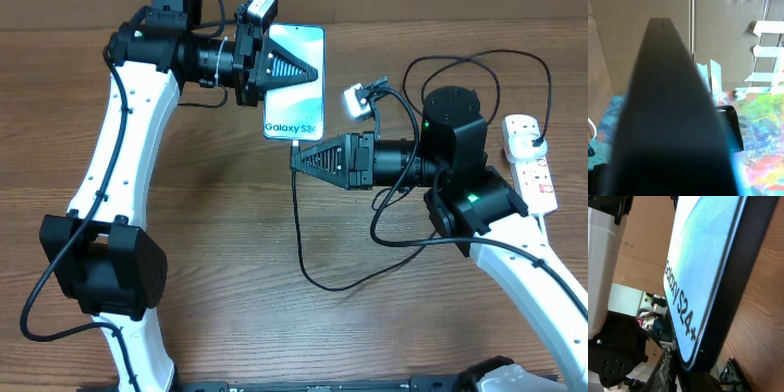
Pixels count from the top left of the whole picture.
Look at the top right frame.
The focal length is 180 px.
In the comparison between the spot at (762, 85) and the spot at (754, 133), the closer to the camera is the spot at (762, 85).
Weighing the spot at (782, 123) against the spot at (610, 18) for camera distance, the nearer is the spot at (610, 18).
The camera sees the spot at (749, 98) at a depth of 105 centimeters.
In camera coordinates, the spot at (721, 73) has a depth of 96 centimeters.
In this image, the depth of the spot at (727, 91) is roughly 102 centimeters.
